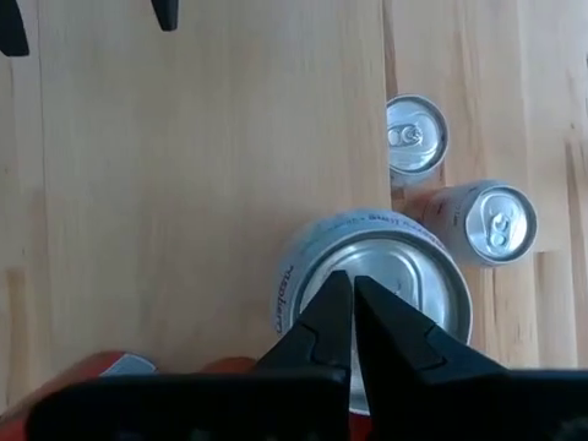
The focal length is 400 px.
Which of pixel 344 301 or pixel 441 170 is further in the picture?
pixel 441 170

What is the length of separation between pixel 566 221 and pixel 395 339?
0.420 meters

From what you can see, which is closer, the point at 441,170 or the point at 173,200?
the point at 173,200

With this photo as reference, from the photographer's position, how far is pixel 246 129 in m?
0.233

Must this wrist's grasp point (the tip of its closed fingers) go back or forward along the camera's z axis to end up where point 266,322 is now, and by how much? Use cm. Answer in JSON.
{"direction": "forward", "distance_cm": 12.4}

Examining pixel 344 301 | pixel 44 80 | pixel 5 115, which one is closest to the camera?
pixel 344 301

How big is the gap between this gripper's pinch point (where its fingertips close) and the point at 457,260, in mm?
208

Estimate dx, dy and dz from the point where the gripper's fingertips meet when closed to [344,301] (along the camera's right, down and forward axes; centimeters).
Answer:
(-0.8, -0.1, -2.4)

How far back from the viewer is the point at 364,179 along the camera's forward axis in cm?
23.6

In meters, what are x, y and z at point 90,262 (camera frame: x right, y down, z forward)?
(-0.113, 0.024, 0.230)

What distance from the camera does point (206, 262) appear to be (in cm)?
23.2

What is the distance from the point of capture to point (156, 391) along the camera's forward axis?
36 mm

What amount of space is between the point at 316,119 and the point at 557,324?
348 millimetres

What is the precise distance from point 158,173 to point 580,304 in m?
0.425

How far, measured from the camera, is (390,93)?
385mm

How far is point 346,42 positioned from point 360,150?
0.214 ft

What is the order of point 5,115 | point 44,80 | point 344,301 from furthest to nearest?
point 5,115 → point 44,80 → point 344,301

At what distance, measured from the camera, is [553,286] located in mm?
391

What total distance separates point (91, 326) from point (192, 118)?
13.0 cm

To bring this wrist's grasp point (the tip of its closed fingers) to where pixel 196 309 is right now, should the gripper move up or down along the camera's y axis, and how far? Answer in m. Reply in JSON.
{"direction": "down", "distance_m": 0.032}

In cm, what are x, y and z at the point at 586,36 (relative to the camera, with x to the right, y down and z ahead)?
(30.9, -19.5, 39.3)

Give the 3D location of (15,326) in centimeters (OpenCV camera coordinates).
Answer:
(-24.8, 9.5, 37.0)

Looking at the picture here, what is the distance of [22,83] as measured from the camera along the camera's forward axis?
371mm

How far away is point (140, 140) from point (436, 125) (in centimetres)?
18.9

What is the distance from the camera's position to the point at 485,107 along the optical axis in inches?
15.30

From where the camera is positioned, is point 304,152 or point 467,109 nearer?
point 304,152

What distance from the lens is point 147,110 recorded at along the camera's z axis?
0.231 m
